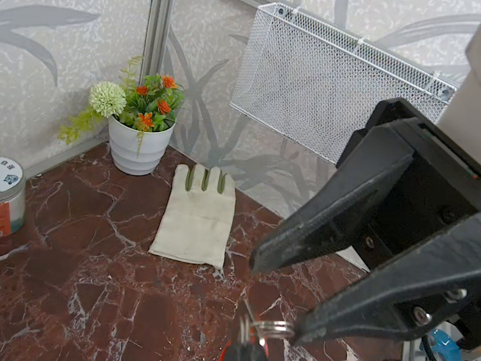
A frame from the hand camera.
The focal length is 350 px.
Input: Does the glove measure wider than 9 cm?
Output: yes
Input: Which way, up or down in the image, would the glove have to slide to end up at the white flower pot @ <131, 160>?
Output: up
